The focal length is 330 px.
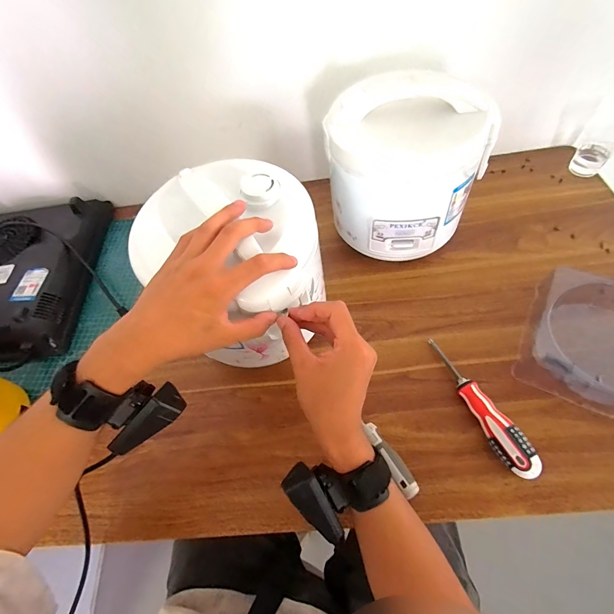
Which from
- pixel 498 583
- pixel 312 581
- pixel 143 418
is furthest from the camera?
pixel 498 583

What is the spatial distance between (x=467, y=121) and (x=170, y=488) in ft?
1.919

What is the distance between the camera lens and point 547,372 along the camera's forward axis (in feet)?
1.424

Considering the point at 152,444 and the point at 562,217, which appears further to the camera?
the point at 562,217

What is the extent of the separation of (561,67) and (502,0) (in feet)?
0.499

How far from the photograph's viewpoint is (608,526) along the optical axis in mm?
935

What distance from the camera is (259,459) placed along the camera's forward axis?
1.387 feet

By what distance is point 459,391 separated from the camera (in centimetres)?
41.9

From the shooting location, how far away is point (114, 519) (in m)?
0.407

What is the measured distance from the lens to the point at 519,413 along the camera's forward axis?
0.411m

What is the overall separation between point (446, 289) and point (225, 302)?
0.370 m

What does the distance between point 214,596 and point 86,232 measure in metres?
0.658

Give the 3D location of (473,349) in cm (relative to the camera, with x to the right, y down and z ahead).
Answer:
(22.9, 5.9, 46.2)

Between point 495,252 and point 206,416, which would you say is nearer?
point 206,416

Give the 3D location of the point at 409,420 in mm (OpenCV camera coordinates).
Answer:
(131, 144, 428)

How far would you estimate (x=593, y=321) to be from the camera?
1.522 feet

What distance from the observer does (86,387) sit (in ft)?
0.846

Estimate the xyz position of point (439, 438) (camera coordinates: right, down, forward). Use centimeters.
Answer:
(16.1, 16.0, 40.8)

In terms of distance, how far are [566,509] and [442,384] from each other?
17.4 centimetres

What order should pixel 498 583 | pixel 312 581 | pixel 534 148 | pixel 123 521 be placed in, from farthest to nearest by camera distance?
pixel 498 583, pixel 534 148, pixel 312 581, pixel 123 521

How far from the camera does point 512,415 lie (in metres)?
0.410

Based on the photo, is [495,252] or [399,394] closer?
[399,394]

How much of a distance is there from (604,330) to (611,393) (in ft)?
0.303
